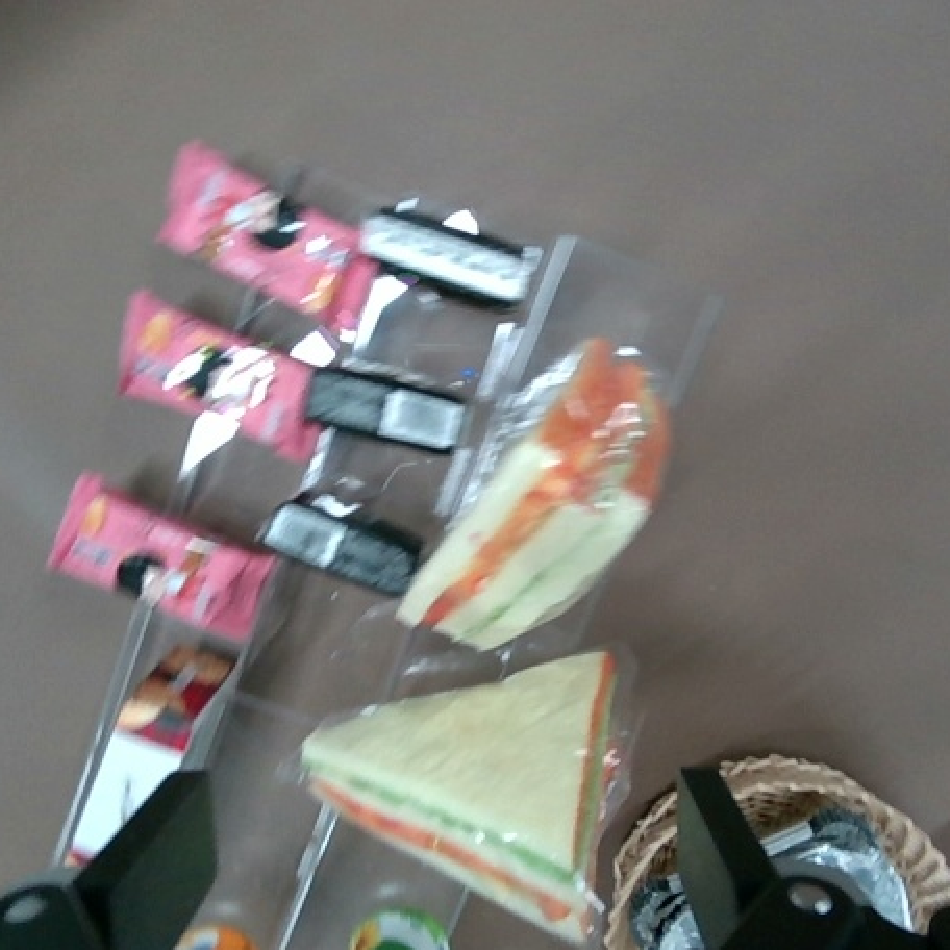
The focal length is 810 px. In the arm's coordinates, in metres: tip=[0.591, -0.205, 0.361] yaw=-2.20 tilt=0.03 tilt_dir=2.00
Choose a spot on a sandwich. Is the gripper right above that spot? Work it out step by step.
Sandwich: pixel (555, 488)
Where the gripper would land: (485, 574)
Gap right in the image ≈ 0.026 m
Gap up in the image ≈ 0.039 m
Image right, in the arm's axes = (cos(yaw), sin(yaw)) = (cos(-2.20), sin(-2.20)) = (-0.589, -0.808)
Image up, in the arm's axes = (-sin(yaw), cos(yaw)) = (0.808, -0.589)
Move = gap right × image right + gap up × image up = 0.026 × (-0.589, -0.808) + 0.039 × (0.808, -0.589) = (0.016, -0.044) m
New position = tip + move = (0.591, -0.205) + (0.016, -0.044) = (0.607, -0.249) m
Distance to move = √(0.016² + (-0.044)²) = 0.047 m
Lined up (within 0.02 m)? 0.047 ≥ 0.02, so no
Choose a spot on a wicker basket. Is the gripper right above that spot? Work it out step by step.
Wicker basket: pixel (636, 917)
Where the gripper would land: (485, 574)
Gap right in the image ≈ 0.081 m
Gap up in the image ≈ -0.260 m
Image right, in the arm's axes = (cos(yaw), sin(yaw)) = (cos(-2.20), sin(-2.20)) = (-0.589, -0.808)
Image up, in the arm's axes = (-sin(yaw), cos(yaw)) = (0.808, -0.589)
Move = gap right × image right + gap up × image up = 0.081 × (-0.589, -0.808) + (-0.260) × (0.808, -0.589) = (-0.258, 0.088) m
New position = tip + move = (0.591, -0.205) + (-0.258, 0.088) = (0.333, -0.117) m
Distance to move = √((-0.258)² + 0.088²) = 0.273 m
Lined up (within 0.02 m)? 0.273 ≥ 0.02, so no
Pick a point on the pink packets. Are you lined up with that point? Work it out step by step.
Pink packets: pixel (201, 373)
Where the gripper would land: (485, 574)
Gap right in the image ≈ -0.160 m
Gap up in the image ≈ 0.082 m
Image right, in the arm's axes = (cos(yaw), sin(yaw)) = (cos(-2.20), sin(-2.20)) = (-0.589, -0.808)
Image up, in the arm's axes = (-sin(yaw), cos(yaw)) = (0.808, -0.589)
Move = gap right × image right + gap up × image up = -0.160 × (-0.589, -0.808) + 0.082 × (0.808, -0.589) = (0.160, 0.081) m
New position = tip + move = (0.591, -0.205) + (0.160, 0.081) = (0.751, -0.124) m
Distance to move = √(0.160² + 0.081²) = 0.179 m
Lined up (within 0.02 m)? 0.179 ≥ 0.02, so no
